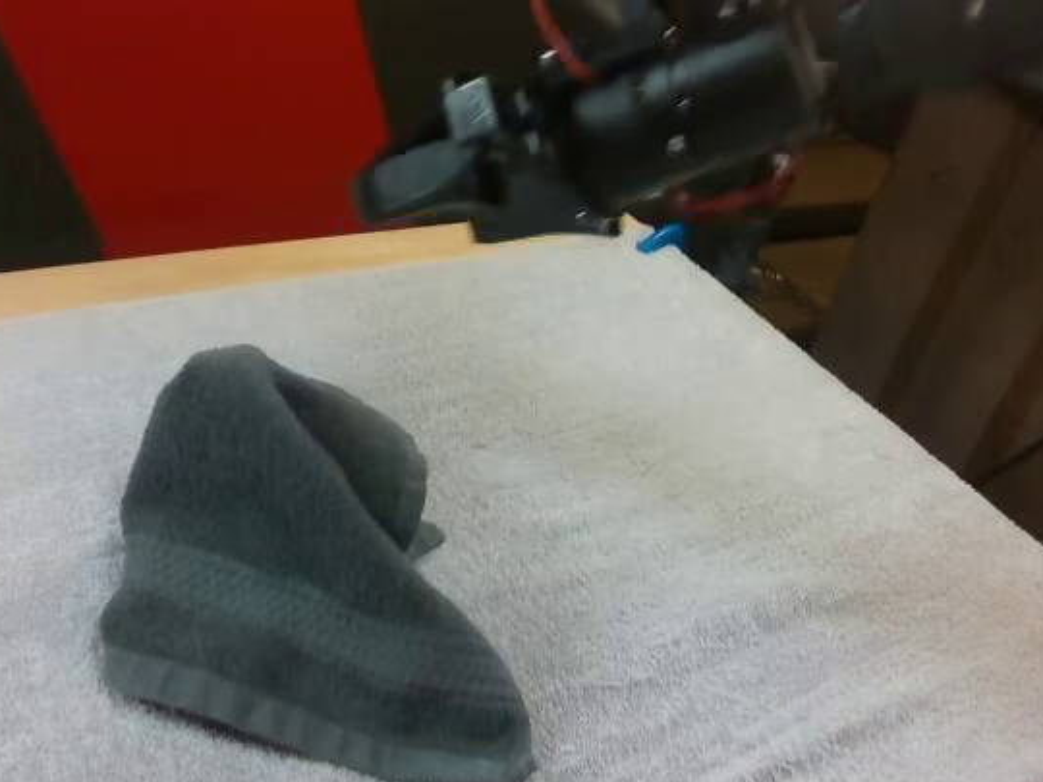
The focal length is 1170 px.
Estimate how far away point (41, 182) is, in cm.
94.8
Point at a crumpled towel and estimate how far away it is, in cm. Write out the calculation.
Pixel: (284, 582)
Edges: (288, 750), (396, 426)
Apparent span = √((396 - 288)² + (750 - 426)²) = 342 px
True span ≈ 15.3 cm
Distance = focal length · true span / apparent span = 1170 · 15.3 / 342 = 52.3 cm
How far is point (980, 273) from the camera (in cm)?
138.0
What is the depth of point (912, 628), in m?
0.613
